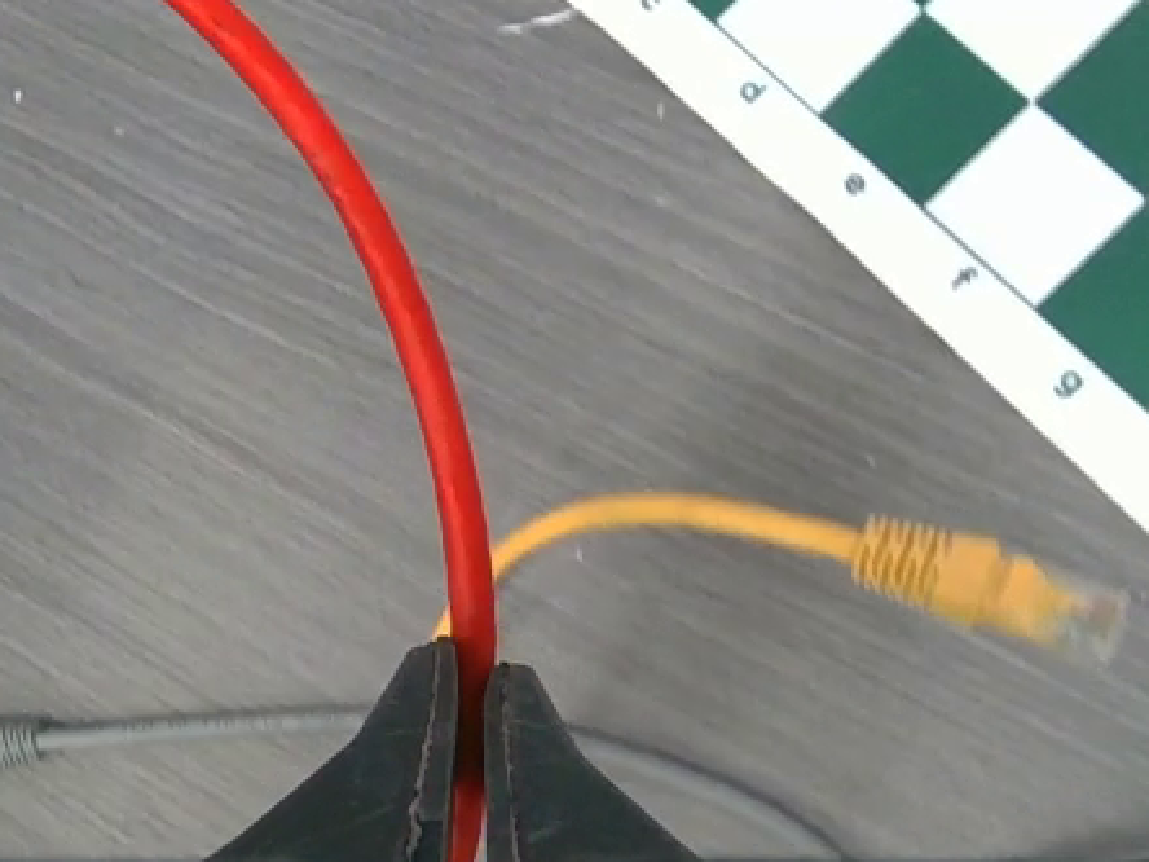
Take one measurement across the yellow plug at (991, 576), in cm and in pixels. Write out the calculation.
Physical span ≈ 1.4 cm
Opposite edges: (975, 627), (1001, 548)
Apparent span = √((1001 - 975)² + (627 - 548)²) = 83 px
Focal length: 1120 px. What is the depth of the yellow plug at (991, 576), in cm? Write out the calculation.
Distance = focal length · physical span / apparent span = 1120 · 1.4 / 83 = 18.9 cm
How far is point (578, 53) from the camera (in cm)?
30.3
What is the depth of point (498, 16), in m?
0.308
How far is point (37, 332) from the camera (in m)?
0.330
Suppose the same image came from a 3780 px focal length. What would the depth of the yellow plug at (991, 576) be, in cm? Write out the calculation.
Distance = focal length · physical span / apparent span = 3780 · 1.4 / 83 = 63.8 cm
